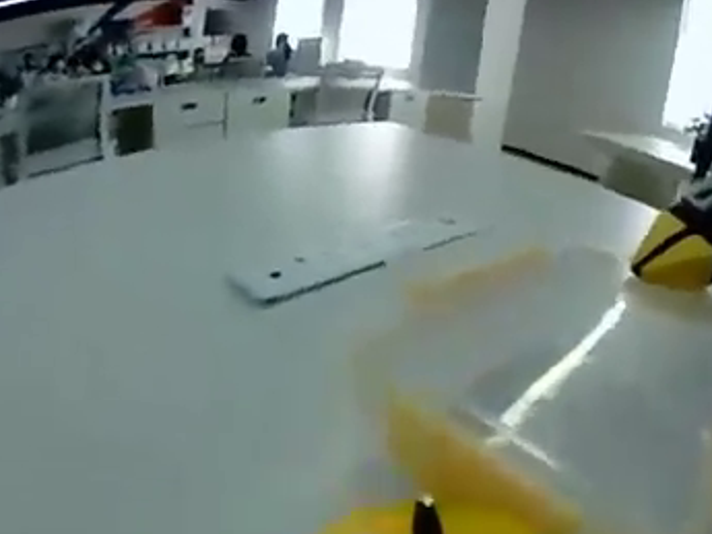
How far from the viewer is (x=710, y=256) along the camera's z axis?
0.173 meters

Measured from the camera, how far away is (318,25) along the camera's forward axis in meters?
6.782

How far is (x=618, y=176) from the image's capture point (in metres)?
2.079

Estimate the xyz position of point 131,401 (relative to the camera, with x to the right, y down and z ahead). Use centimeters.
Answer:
(-12.9, 7.1, 21.3)

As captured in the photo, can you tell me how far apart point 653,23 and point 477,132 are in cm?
254.4

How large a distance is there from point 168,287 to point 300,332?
122 millimetres

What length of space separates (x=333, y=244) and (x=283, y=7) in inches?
341.21

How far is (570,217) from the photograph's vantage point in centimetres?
55.6

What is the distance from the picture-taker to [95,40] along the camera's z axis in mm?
4715

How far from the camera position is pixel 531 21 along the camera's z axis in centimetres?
455.8

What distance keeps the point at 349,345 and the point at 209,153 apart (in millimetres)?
574

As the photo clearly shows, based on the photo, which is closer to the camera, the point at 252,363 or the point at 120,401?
the point at 120,401

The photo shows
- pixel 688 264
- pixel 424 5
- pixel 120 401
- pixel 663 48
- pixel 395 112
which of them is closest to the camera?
pixel 688 264

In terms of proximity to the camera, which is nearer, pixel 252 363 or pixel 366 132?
pixel 252 363

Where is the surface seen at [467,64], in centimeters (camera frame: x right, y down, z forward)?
(107.4, -210.9, 404.0)

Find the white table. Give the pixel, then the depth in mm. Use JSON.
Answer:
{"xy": [67, 405], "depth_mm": 201}

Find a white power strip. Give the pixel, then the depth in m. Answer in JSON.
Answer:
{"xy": [356, 256], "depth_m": 0.381}

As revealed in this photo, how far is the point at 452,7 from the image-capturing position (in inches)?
155.60

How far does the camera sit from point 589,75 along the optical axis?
13.934 ft

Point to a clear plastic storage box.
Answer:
[591,394]
